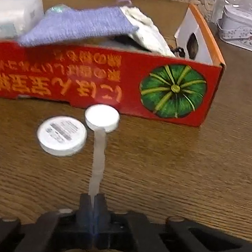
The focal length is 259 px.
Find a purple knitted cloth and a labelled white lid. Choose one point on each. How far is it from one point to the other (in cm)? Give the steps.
Purple knitted cloth: pixel (80, 25), depth ≈ 21.0 cm
Labelled white lid: pixel (61, 135), depth ≈ 21.5 cm
Difference across the image ≈ 9.7 cm
Depth difference = 21.5 - 21.0 = 0.5 cm
Straight-line distance = √(difference across the image² + depth difference²) = √(9.7² + 0.5²) = 9.7 cm
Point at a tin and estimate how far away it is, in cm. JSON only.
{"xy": [247, 30], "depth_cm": 38.6}
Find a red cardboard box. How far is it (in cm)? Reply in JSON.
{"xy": [56, 83], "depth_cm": 23.8}
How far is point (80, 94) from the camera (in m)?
0.243
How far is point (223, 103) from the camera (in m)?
0.273
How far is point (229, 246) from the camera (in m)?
0.067
